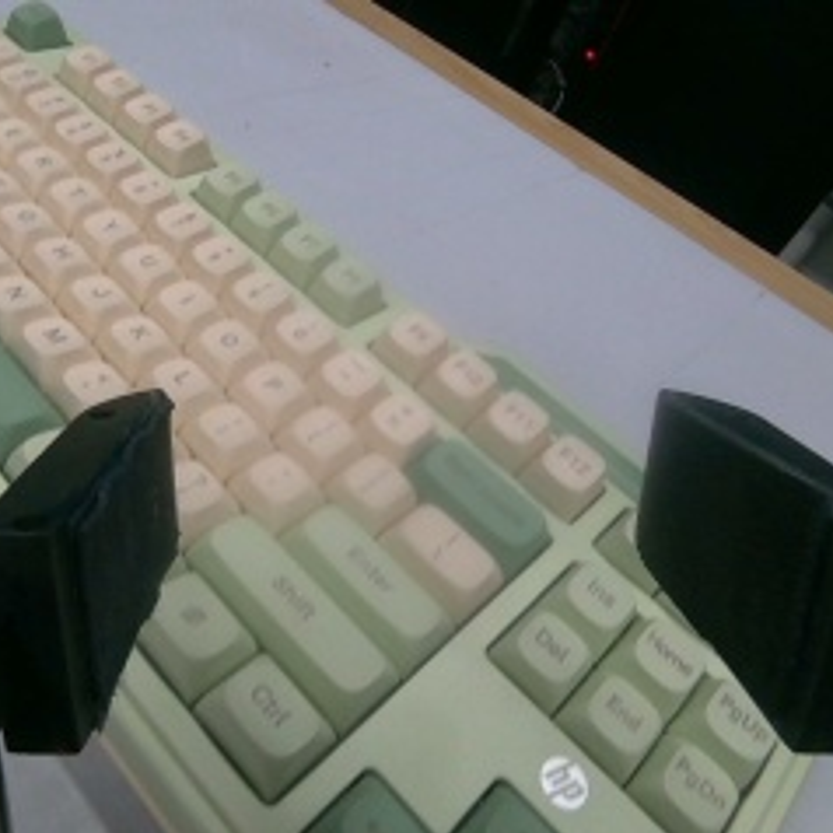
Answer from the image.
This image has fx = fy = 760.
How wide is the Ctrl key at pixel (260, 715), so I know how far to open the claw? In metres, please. 0.022 metres
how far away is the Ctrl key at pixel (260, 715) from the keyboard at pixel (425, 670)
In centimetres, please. 3.8 centimetres
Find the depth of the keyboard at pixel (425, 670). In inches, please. 6.4 inches
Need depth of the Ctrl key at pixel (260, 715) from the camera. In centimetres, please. 14.2 centimetres
